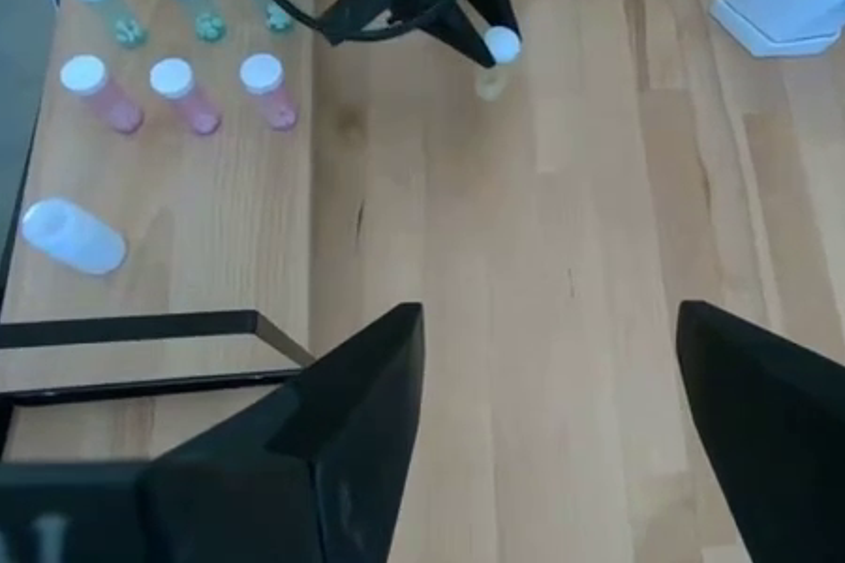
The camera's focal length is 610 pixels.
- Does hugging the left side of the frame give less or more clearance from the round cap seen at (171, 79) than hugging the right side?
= less
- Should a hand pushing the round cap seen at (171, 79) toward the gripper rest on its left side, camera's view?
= yes
